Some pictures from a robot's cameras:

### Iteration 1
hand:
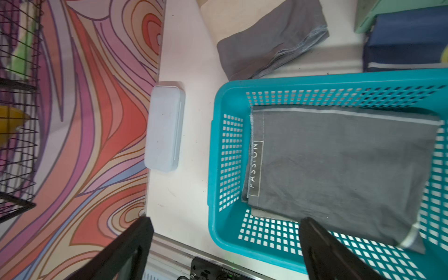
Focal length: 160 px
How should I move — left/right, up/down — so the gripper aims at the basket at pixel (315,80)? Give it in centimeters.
right 12.9; up 5.6
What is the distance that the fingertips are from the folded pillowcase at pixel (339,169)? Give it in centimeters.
27.7

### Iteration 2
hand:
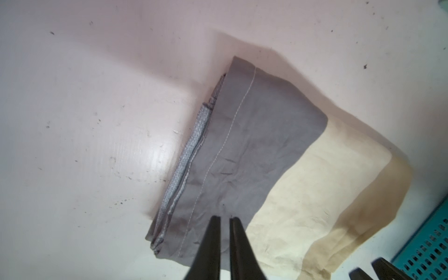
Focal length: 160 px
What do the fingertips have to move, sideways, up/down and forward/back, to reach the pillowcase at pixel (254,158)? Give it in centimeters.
right 3.0; up 0.1; forward 6.8
